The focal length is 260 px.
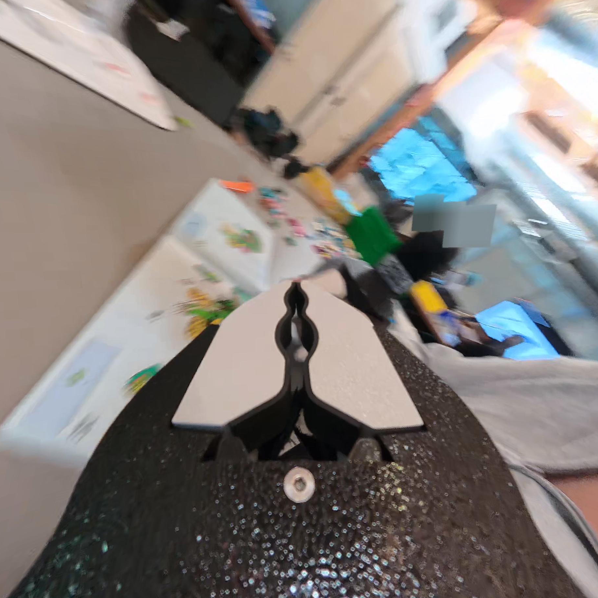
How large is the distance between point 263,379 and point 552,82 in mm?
5823

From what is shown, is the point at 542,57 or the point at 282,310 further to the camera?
the point at 542,57

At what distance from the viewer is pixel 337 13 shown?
11.100ft

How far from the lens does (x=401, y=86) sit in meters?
4.58

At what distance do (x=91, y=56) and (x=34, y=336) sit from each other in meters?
0.37

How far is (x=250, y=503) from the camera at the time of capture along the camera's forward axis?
4.6 centimetres

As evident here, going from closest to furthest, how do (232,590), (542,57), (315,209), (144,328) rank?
(232,590) < (144,328) < (315,209) < (542,57)

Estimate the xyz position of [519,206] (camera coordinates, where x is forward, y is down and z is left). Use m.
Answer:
(5.073, -1.749, -4.174)

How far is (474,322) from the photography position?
340.4 centimetres

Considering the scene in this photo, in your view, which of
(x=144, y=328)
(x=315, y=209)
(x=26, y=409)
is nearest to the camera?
(x=26, y=409)

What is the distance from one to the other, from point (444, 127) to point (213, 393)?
628.6 centimetres

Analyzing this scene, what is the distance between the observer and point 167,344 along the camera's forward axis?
19.8 cm

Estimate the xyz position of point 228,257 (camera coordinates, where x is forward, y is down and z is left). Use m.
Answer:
(0.322, -0.050, 0.088)

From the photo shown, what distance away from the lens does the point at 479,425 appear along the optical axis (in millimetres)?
64

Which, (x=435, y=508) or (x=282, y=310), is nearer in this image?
(x=435, y=508)

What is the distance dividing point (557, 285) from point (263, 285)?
6678 mm

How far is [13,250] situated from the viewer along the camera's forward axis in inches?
6.09

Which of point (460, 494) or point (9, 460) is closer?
point (460, 494)

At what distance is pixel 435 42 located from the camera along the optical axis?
410.7cm

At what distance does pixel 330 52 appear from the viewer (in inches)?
146.88

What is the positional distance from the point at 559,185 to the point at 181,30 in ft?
17.76

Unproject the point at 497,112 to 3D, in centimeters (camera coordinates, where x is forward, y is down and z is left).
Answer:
(413.9, -286.2, -305.1)

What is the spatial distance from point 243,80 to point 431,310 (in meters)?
2.79
